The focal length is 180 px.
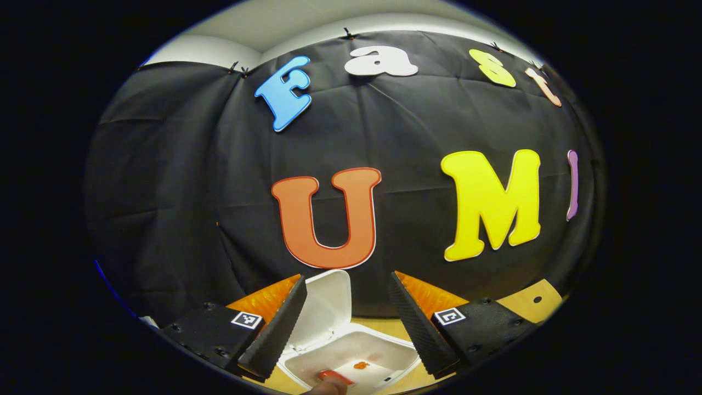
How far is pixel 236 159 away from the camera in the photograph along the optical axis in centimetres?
50.1

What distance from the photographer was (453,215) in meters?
0.35

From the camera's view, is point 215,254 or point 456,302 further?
point 215,254

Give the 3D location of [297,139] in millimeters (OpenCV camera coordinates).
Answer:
(-154, -211, 474)

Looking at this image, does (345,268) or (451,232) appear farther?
(345,268)

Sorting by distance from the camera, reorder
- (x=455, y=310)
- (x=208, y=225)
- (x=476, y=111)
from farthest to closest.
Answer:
(x=208, y=225) → (x=476, y=111) → (x=455, y=310)

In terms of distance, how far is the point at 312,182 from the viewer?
45.4cm

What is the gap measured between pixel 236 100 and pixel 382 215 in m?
0.79

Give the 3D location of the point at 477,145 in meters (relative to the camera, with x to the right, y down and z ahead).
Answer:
(0.316, -0.161, 0.327)

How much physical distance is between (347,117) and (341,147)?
0.353 feet

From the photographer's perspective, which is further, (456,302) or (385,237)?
(385,237)

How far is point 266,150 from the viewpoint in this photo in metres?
0.50

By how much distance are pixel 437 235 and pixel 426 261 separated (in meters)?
0.08

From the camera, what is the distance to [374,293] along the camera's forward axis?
414 mm

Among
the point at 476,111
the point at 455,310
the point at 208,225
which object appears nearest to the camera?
the point at 455,310

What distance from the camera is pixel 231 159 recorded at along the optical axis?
501 mm

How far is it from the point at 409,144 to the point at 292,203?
355 millimetres

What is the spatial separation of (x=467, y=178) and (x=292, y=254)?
50.9 centimetres

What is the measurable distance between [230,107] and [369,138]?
639mm

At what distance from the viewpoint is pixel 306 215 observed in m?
0.46

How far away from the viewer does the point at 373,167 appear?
415 millimetres

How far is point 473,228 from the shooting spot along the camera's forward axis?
337 millimetres

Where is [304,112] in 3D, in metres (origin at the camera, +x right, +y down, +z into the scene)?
(-0.140, -0.320, 0.470)
